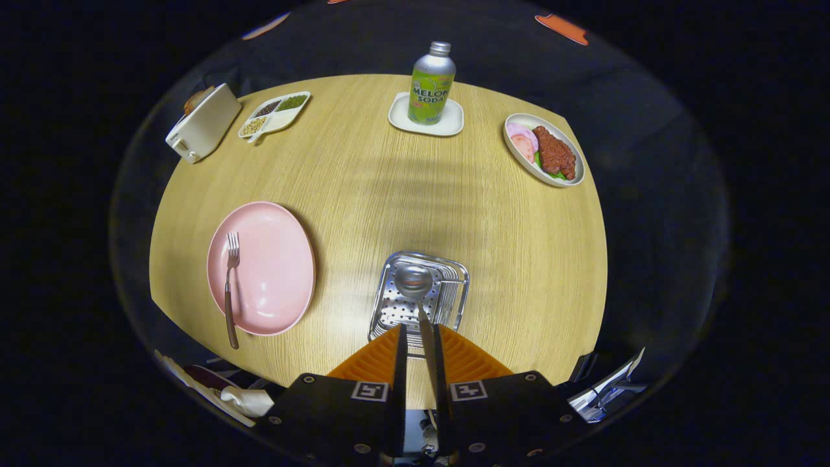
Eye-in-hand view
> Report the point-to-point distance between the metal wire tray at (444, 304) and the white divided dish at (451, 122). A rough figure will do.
About 340 millimetres.
